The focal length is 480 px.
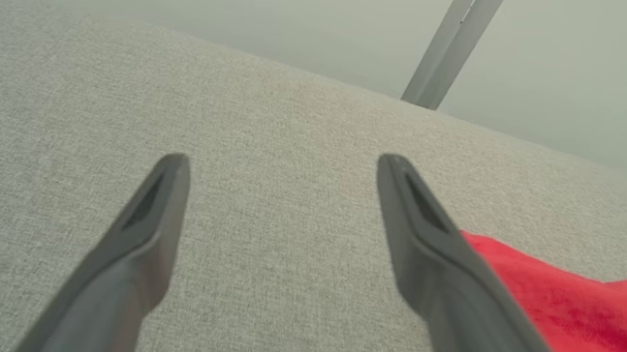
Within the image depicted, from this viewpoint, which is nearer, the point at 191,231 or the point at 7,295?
the point at 7,295

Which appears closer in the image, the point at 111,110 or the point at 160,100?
the point at 111,110

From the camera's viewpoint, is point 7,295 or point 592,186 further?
point 592,186

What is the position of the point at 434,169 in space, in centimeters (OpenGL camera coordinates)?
(10.2, 0.6, -41.3)

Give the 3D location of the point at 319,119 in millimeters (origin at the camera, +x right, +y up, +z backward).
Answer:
(5, 50, -412)

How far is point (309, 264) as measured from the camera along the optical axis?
0.279 metres

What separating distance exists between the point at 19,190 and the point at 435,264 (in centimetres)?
24.3

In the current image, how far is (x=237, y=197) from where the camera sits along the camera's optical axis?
0.298 m

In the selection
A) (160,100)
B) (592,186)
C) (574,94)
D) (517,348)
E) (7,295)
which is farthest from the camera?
(574,94)

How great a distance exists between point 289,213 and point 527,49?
0.673 meters

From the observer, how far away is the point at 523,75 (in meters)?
0.839

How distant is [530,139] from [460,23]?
27.8 cm

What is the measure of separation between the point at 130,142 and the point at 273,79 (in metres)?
0.186

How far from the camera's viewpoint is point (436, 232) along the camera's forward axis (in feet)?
0.284

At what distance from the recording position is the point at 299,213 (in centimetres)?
30.7

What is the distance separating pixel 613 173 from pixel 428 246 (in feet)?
1.977

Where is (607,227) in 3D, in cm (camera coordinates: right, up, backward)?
(25.9, -4.5, -44.4)

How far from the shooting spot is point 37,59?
0.341 metres

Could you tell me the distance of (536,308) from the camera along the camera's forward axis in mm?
296

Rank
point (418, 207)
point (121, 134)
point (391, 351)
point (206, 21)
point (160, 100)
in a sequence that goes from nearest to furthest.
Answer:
1. point (418, 207)
2. point (391, 351)
3. point (121, 134)
4. point (160, 100)
5. point (206, 21)

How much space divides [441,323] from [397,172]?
0.033 m

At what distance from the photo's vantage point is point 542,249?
1.226 feet

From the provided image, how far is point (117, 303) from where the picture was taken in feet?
0.229
